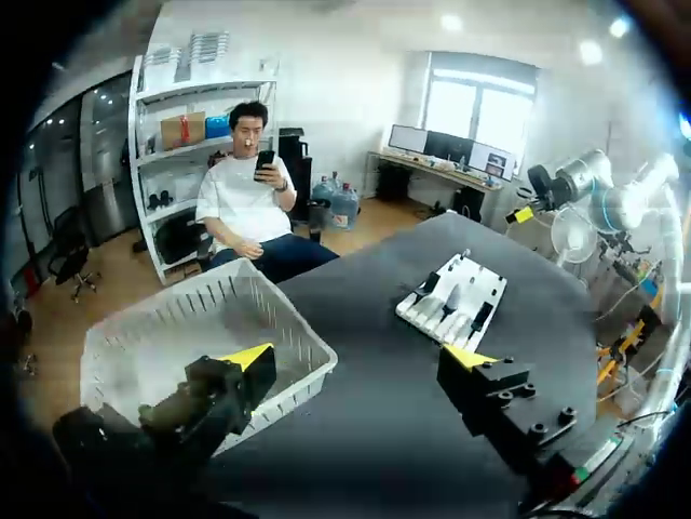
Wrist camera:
How far back is pixel (367, 107) relative to pixel (191, 306), as seen by the camera?
Options: 2.20 meters | 1.25 meters
2.20 meters
What's the depth to pixel (316, 342)?
Options: 0.03 meters | 0.11 meters | 0.23 meters | 0.05 meters
0.23 meters
Let me know the depth of pixel (258, 98).
Options: 1.09 meters | 1.61 meters
1.61 meters
what depth is pixel (495, 224) at
Options: 2.46 meters | 11.13 meters | 23.66 meters | 5.23 meters
2.46 meters
How far into the scene is pixel (420, 110), counting from the camera?
Options: 1.27 meters | 2.75 meters
2.75 meters
How much distance separates the camera from pixel (510, 228)?
Options: 2.20 meters | 4.82 meters
2.20 meters
How far does pixel (258, 98) sit from pixel (420, 110)?
Options: 2.33 meters | 1.36 meters | 0.79 meters
2.33 meters
